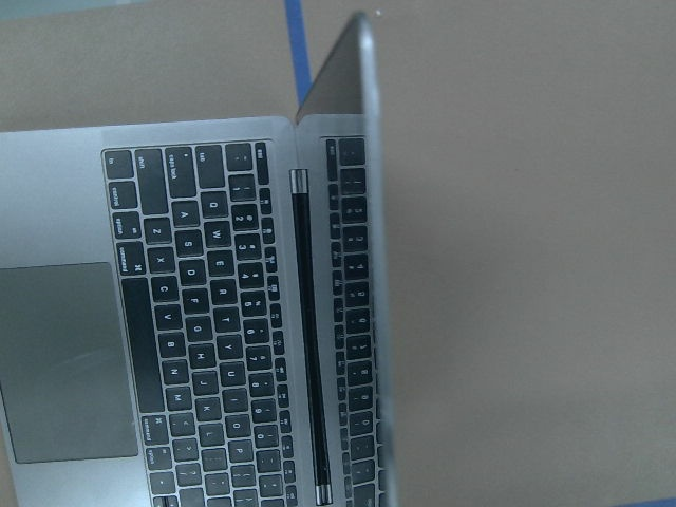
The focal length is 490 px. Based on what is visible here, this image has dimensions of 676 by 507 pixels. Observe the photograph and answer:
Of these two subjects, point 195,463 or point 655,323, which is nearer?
point 195,463

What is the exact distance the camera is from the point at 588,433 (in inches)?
14.10

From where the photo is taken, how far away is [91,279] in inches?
11.56

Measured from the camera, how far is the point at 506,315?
34.1 centimetres

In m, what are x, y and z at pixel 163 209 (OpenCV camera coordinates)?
(-0.104, -0.027, 0.291)

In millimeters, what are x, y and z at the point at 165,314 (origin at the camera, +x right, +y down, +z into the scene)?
(-106, 36, 301)

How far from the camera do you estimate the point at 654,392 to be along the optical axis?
1.157 ft

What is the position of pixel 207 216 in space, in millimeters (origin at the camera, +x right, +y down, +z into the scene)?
(-78, -24, 293)

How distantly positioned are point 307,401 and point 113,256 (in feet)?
0.493

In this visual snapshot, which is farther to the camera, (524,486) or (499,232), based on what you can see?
(524,486)

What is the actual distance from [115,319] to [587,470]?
350 mm

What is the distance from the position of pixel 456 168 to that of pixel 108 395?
265 millimetres

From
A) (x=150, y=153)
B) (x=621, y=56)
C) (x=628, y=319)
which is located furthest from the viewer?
(x=628, y=319)

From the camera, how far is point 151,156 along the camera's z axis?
0.287m

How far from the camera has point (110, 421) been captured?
310mm

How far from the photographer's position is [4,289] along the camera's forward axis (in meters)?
0.292

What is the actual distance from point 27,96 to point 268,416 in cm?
25.4

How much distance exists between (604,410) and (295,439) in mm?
224

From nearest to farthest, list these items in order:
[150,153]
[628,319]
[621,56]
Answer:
[150,153] → [621,56] → [628,319]

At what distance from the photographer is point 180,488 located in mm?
320

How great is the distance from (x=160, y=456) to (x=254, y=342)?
0.098 metres

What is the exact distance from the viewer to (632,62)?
0.310 m

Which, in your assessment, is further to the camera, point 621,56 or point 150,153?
point 621,56
